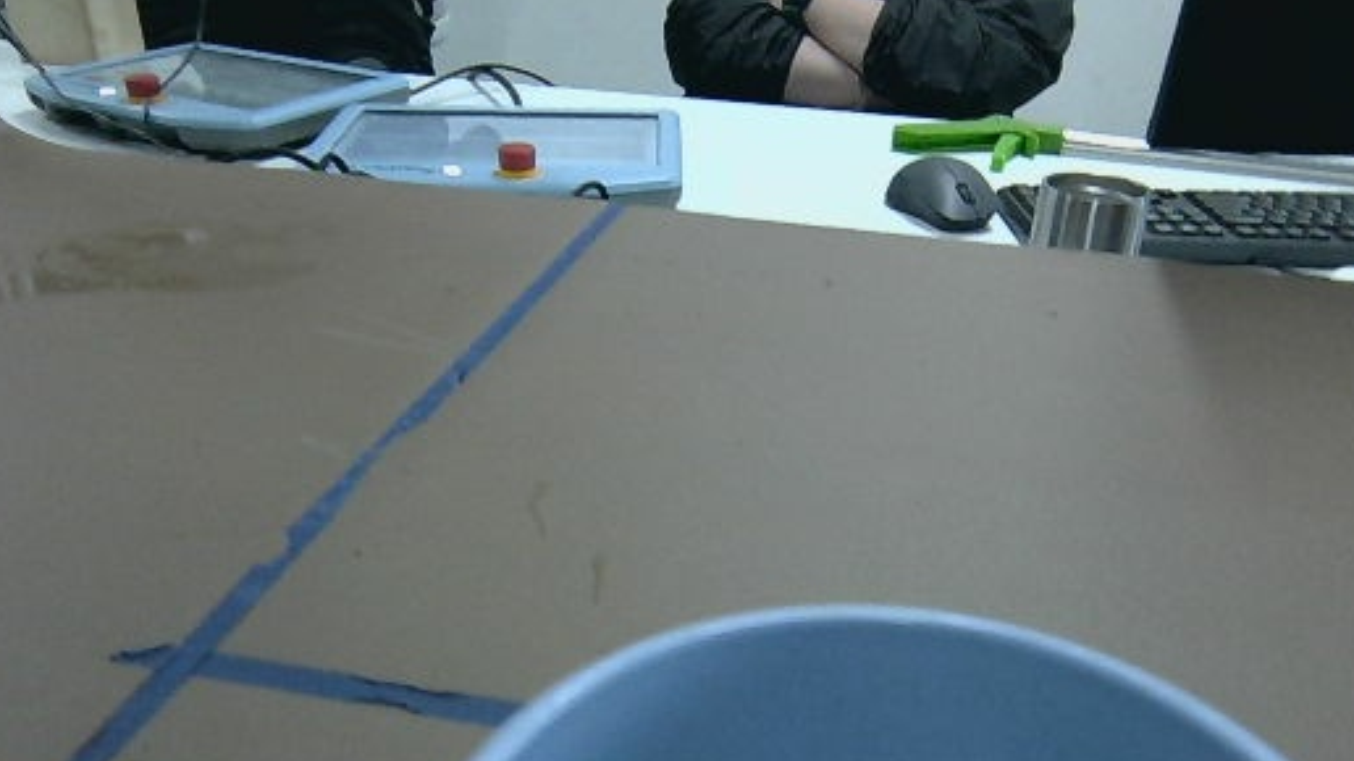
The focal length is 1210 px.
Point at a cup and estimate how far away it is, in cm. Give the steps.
Position in the image: (1085, 211)
Edge pixels: (1035, 207), (1142, 218)
Apparent span = √((1142 − 1035)² + (218 − 207)²) = 108 px
Actual span ≈ 5.6 cm
Distance = focal length × actual span / apparent span = 1210 × 5.6 / 108 = 62.7 cm
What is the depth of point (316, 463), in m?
0.40
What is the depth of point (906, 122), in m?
1.22
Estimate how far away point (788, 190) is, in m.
1.02
